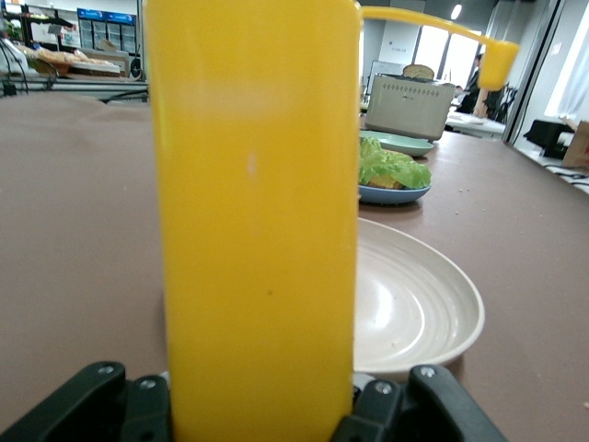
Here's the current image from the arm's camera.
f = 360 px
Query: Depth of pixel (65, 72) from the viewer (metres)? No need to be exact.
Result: 1.62 m
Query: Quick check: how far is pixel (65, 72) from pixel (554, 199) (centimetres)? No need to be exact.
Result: 193 cm
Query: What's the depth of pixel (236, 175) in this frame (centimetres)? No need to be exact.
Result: 7 cm
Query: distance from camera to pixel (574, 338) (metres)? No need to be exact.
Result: 0.25 m
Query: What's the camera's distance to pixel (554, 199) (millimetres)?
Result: 641 mm
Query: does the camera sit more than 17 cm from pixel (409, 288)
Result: yes
